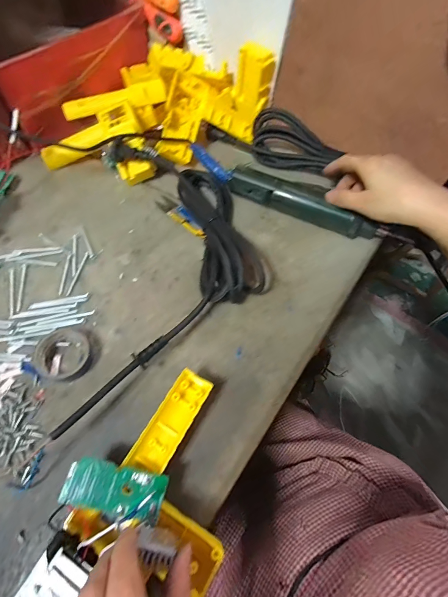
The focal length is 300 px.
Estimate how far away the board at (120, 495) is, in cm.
24.2
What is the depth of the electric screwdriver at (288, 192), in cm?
41.3
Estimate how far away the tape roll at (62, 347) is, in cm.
31.8
